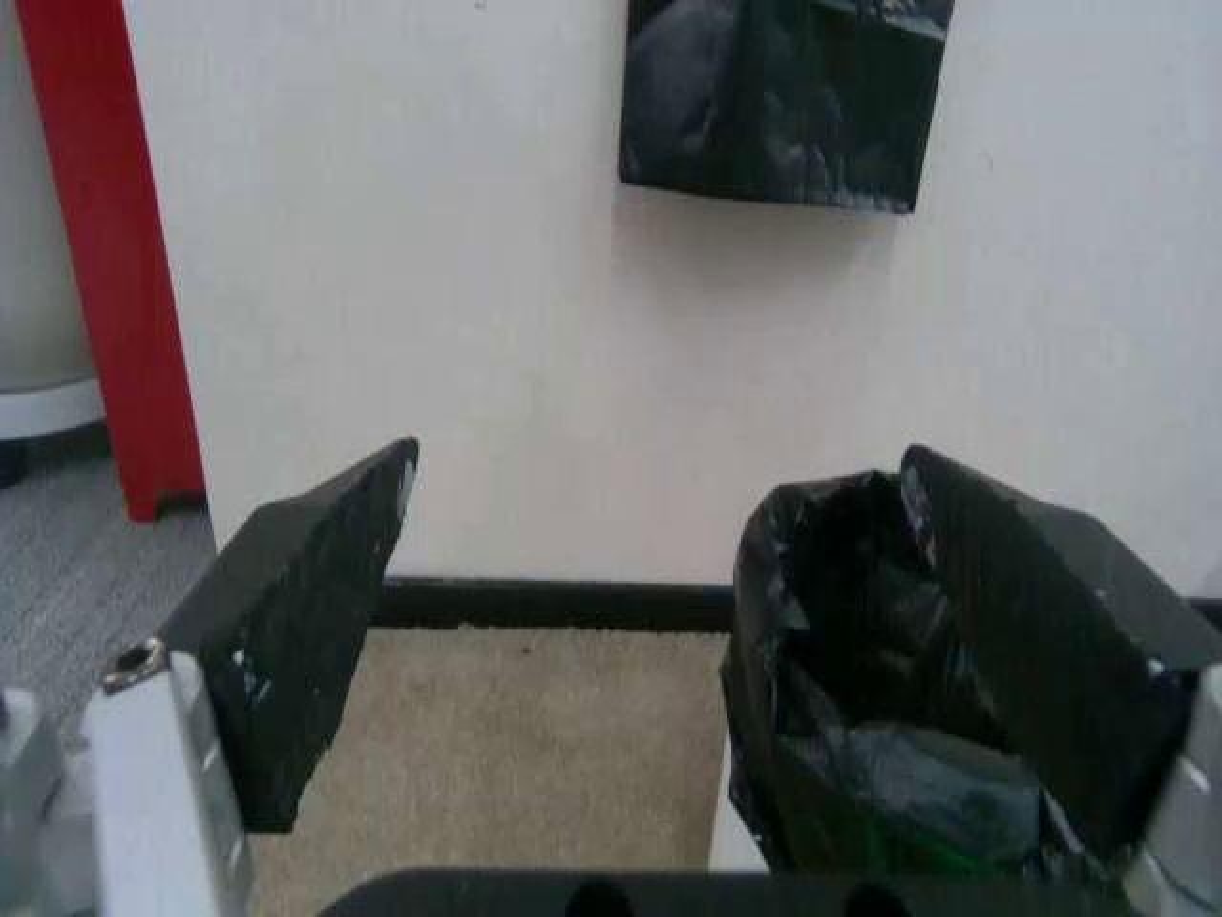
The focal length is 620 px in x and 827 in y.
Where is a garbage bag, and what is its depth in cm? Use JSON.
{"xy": [760, 100], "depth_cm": 48.5}
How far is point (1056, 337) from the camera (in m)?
0.678
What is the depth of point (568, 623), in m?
0.748
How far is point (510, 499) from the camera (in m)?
0.686
